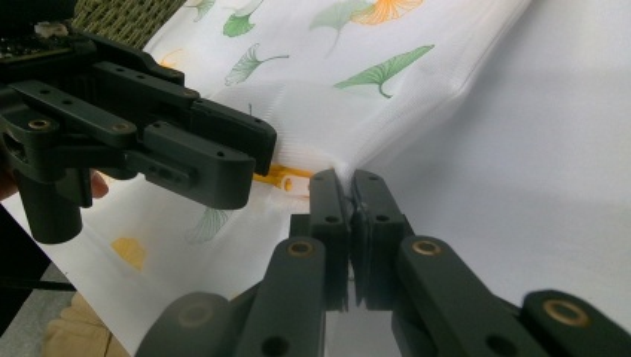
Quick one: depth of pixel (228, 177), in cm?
12.0 centimetres.
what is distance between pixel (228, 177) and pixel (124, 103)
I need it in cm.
7.8 centimetres.
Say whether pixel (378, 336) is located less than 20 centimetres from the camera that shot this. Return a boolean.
True
